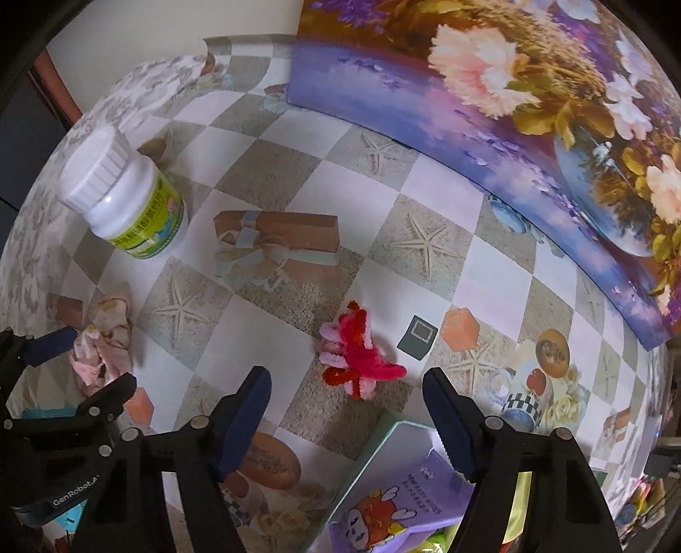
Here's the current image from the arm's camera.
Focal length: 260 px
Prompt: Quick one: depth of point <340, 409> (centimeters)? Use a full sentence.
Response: Point <340, 409> has a depth from the camera of 15.3 cm.

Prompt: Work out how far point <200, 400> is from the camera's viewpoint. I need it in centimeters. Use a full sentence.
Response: Point <200, 400> lies at roughly 14.6 cm from the camera.

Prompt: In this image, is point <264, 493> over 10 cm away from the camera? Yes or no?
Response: yes

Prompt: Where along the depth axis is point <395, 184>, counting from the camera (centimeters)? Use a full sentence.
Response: Measured from the camera, point <395, 184> is 18.6 cm away.

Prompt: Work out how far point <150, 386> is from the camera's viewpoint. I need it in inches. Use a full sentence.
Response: The distance between the lens and point <150, 386> is 5.6 in.

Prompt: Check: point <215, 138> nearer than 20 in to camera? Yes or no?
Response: yes

